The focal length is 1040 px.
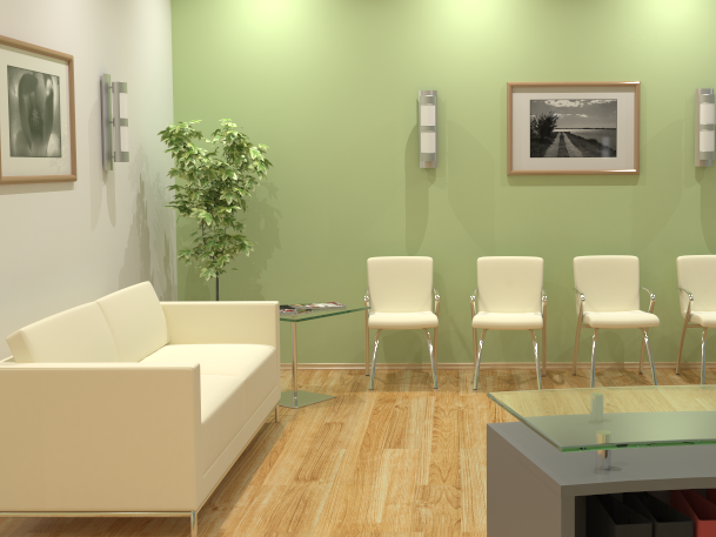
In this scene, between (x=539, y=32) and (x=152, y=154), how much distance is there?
2958 mm

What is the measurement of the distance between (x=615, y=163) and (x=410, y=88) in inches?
64.6

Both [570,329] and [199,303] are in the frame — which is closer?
[199,303]

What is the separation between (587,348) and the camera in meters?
7.86

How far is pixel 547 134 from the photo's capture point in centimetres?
773

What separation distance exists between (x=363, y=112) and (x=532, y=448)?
20.5 feet

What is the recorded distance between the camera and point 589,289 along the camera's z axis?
24.9 ft

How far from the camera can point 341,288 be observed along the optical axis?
799 cm

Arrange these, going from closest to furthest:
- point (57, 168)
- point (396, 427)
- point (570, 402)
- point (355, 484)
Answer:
point (570, 402)
point (355, 484)
point (57, 168)
point (396, 427)

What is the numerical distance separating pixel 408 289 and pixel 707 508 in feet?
19.7

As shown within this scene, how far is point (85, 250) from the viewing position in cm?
614

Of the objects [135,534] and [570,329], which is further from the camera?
[570,329]

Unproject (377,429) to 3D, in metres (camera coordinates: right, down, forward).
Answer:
(0.12, 0.95, 6.22)

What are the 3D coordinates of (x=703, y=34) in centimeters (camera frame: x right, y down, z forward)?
(257, -175, 755)

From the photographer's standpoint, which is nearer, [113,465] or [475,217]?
[113,465]

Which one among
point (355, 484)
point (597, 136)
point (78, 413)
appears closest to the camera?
point (78, 413)

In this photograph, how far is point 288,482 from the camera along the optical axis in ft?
17.2

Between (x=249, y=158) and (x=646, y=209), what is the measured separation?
9.91 ft

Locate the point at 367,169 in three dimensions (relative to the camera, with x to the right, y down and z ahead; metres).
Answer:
(0.07, -0.75, 7.88)

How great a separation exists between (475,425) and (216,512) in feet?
6.44

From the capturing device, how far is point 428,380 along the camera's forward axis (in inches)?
299

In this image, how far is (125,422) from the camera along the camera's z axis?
174 inches

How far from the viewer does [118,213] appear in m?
6.72
